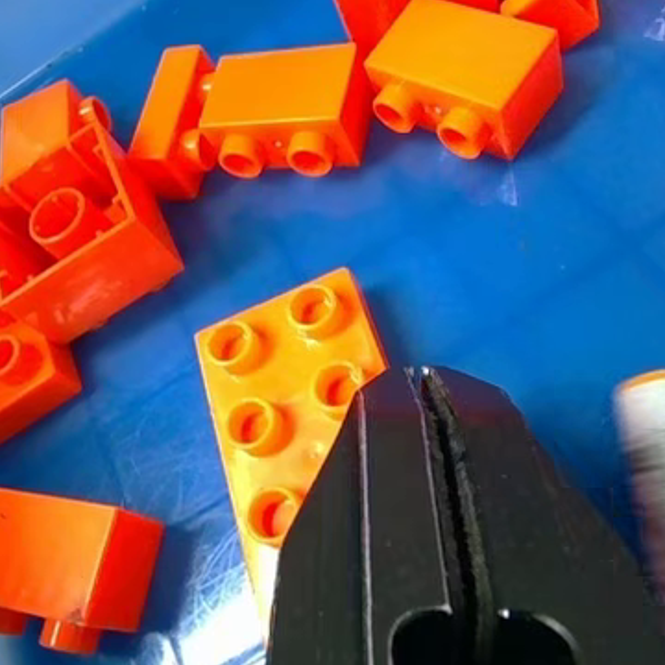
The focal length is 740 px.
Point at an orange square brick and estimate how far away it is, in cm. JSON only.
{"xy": [462, 72], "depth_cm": 13.0}
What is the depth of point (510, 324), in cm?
12.5
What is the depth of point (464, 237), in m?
0.134
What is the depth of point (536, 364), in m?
0.121
